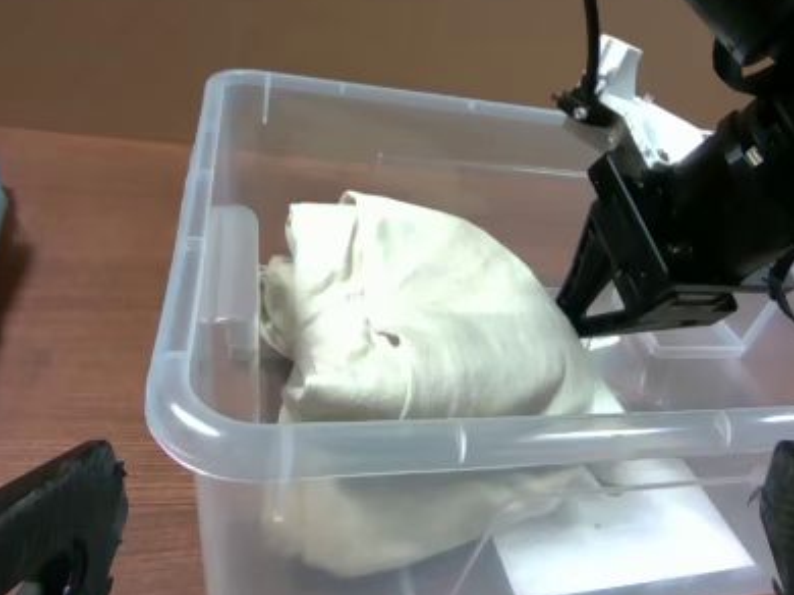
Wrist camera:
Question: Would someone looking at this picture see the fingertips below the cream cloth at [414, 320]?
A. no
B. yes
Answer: B

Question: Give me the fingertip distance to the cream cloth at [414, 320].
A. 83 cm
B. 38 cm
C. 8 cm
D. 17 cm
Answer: D

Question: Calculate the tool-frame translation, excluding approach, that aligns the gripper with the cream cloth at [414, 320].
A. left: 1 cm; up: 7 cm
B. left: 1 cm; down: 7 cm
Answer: B

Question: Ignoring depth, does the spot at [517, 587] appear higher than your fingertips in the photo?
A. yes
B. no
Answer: B

